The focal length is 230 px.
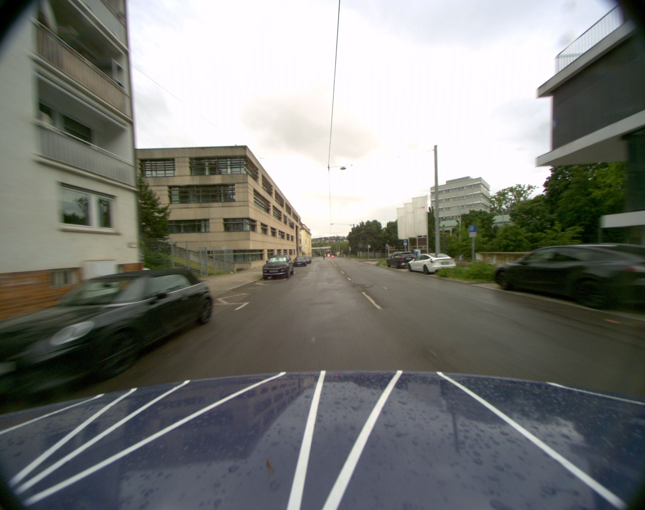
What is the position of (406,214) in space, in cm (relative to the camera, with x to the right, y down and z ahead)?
(1074, -555, 2943)

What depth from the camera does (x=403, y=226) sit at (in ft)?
105

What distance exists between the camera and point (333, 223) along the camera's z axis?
5252 centimetres

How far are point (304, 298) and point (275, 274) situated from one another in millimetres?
7986

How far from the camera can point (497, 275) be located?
28.7ft

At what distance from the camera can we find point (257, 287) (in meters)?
13.1

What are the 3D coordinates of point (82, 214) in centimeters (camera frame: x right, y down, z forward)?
(-969, -175, 910)

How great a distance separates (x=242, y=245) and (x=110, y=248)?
22.0m

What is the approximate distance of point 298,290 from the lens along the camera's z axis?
36.6ft

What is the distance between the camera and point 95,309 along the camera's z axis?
373cm

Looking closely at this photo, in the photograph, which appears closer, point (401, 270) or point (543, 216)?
point (401, 270)

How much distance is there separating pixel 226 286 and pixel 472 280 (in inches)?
519

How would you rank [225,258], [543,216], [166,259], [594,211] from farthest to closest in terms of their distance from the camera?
[543,216]
[594,211]
[225,258]
[166,259]

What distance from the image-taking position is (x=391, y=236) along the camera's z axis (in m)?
62.8

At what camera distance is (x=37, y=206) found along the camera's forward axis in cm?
616

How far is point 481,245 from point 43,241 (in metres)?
39.5

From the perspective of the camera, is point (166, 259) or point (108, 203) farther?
point (166, 259)

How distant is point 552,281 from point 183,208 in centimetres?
3506

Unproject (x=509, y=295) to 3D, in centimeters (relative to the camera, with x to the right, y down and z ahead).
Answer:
(659, 133, 802)

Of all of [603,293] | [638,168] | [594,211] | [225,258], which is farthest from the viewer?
[594,211]

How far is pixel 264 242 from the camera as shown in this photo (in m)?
36.3

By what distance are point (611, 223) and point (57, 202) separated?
64.3ft

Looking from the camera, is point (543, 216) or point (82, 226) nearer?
point (82, 226)
